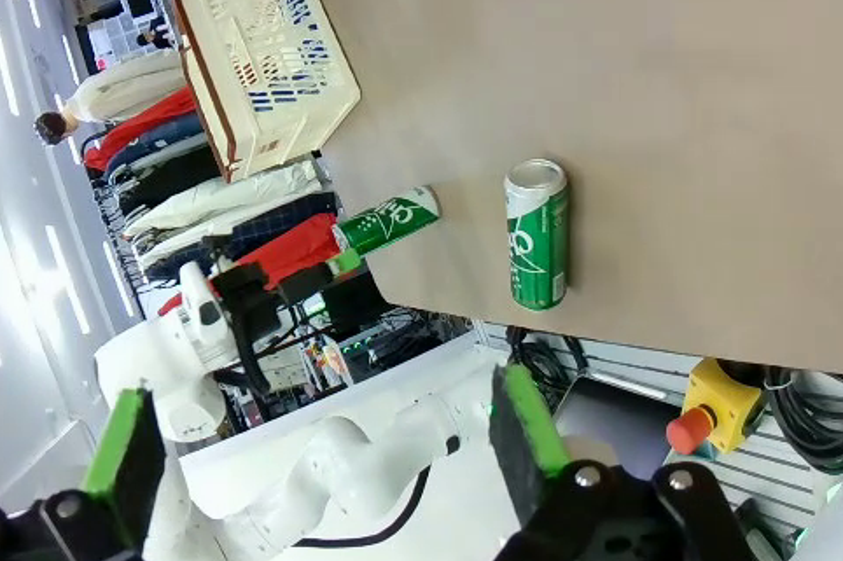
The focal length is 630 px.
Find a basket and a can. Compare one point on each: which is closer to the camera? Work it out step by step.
Basket: at (266, 70), depth ≈ 88.0 cm
Can: at (536, 184), depth ≈ 51.8 cm
Comparison: 51.8 < 88.0
Closer: can
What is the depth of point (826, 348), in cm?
27.8
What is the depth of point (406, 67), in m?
0.726
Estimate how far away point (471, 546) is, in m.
1.751
